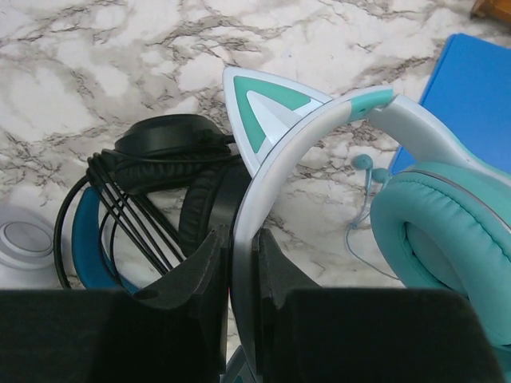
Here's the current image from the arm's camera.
**Quick one: the cat ear relative to the gripper fingertips, in centimetres, axes x right, y down, z forward?**
(1.1, -6.1, -0.4)

